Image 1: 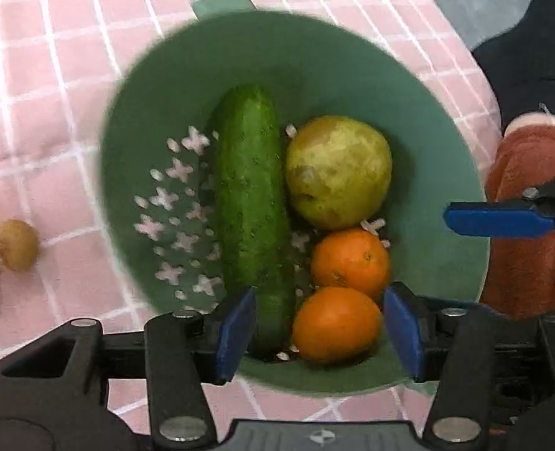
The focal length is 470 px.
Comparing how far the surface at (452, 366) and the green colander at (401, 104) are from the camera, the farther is the green colander at (401, 104).
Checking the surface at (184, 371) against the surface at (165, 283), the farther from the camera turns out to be the surface at (165, 283).
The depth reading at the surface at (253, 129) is 0.245 metres.
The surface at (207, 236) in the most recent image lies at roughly 0.260 metres from the camera.
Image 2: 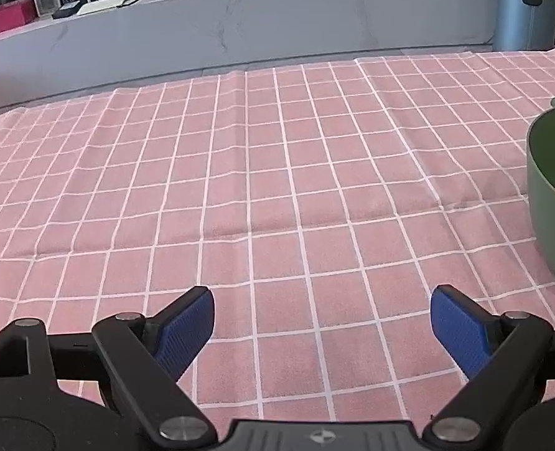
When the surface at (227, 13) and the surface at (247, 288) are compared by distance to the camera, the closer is the surface at (247, 288).
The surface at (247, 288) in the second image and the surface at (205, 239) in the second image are 0.065 metres apart.
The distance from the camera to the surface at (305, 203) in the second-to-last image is 0.250 metres.
